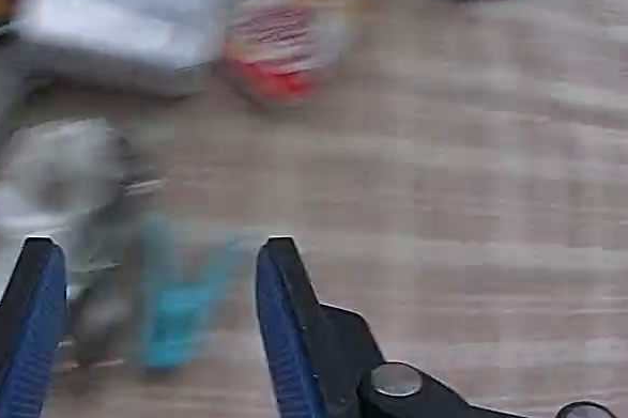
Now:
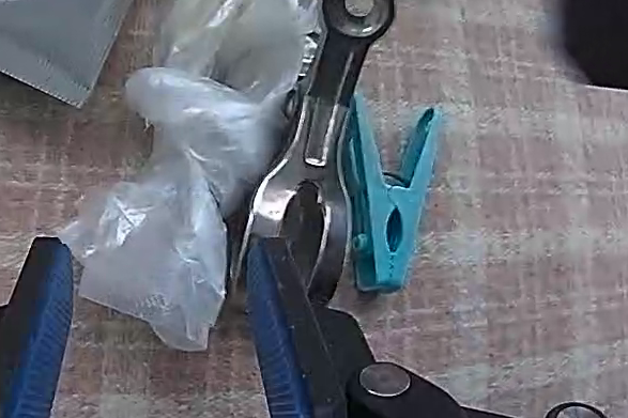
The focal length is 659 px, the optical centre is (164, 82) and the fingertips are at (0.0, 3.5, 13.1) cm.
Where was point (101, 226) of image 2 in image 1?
out of view
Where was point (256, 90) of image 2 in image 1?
[64, 208]
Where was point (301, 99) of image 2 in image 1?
[99, 218]
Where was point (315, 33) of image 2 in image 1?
[107, 170]
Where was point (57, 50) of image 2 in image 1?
out of view
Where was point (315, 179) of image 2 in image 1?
[107, 277]
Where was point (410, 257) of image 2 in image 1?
[189, 348]
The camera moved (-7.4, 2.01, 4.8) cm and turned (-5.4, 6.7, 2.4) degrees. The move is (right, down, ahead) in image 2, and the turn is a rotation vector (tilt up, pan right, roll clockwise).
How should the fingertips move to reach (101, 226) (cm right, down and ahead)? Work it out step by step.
Match in image 1: out of view, so can't triangulate
Depth ≈ 14.0 cm
Right of the camera = (x − centre x) × depth / focal length = (101 − 164) × 14.0 / 659 = -1.3 cm
Down from the camera = (y − centre y) × depth / focal length = (226 − 82) × 14.0 / 659 = 3.1 cm
From the fingertips = (right, down, depth) − fingertips = (-1.3, 3.1, 14.0) − (0.0, 3.5, 13.1) = (-1.3, -0.4, 0.9) cm
Would the fingertips close on that exact spot? maybe
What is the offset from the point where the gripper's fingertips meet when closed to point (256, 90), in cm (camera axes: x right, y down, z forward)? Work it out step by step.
Match in image 1: (64, 208)
Lens distortion: small
Corrected for the turn = (64, 208) rotated by (5.4, -6.7, -2.4) degrees = (-10, 153)
Shift in x = -10 − 256 = -266 px
Pixels from centre = -10 − 164 = -174 px
Depth = (focal length × move right − pixels from centre × move ahead) / shift = (659 × (-7.4) − (-174) × 4.8) / (-266) = (-4876.6 − (-835.2)) / (-266) = -4041.4 / (-266) = 15.2 cm
Right of the camera = (x − centre x) × depth / focal length = (256 − 164) × 15.2 / 659 = 2.1 cm
Down from the camera = (y − centre y) × depth / focal length = (90 − 82) × 15.2 / 659 = 0.2 cm
From the fingertips = (right, down, depth) − fingertips = (2.1, 0.2, 15.2) − (0.0, 3.5, 13.1) = (2.1, -3.3, 2.1) cm
Would the fingertips close on that exact spot? no
